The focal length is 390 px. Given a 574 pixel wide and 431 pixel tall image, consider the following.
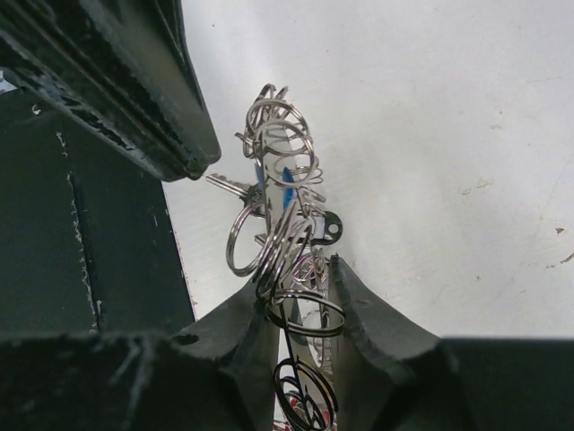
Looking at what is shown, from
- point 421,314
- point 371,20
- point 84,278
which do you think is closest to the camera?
point 421,314

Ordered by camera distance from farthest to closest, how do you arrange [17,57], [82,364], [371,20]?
[371,20], [17,57], [82,364]

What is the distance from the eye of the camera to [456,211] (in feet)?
0.787

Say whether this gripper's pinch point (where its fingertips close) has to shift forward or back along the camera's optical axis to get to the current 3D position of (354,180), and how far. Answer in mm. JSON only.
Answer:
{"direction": "forward", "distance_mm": 105}

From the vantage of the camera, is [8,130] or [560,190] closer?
[560,190]

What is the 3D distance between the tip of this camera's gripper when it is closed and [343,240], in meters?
0.100

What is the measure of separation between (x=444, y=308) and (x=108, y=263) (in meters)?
0.216

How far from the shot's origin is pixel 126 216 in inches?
10.62

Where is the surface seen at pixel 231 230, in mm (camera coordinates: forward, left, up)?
(248, 34, -9)

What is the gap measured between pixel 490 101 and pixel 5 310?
0.353 metres

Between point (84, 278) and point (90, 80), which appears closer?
point (90, 80)

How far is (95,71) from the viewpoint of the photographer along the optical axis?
75 mm

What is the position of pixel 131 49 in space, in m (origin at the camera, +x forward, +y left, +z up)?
(0.078, 0.030, 0.032)

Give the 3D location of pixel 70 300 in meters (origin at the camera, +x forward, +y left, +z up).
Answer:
(0.259, 0.141, -0.055)

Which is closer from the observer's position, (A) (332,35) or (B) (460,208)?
(B) (460,208)

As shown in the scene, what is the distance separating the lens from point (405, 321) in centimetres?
8.4

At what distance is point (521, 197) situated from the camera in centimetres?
23.7

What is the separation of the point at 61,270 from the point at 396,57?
0.901ft

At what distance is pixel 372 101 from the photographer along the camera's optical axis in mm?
268

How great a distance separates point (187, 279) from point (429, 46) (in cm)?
23.4

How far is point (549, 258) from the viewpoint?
8.84 inches

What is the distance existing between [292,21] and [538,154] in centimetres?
20.0

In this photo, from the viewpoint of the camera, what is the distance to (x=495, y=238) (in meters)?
0.232

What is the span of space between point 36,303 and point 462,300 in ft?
0.892

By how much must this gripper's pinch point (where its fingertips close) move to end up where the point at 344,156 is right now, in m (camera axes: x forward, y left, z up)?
(0.111, -0.032, 0.059)

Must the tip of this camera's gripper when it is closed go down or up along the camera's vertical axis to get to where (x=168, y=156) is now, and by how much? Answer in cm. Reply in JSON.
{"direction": "up", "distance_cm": 3.3}

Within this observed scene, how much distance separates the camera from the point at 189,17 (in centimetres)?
30.9
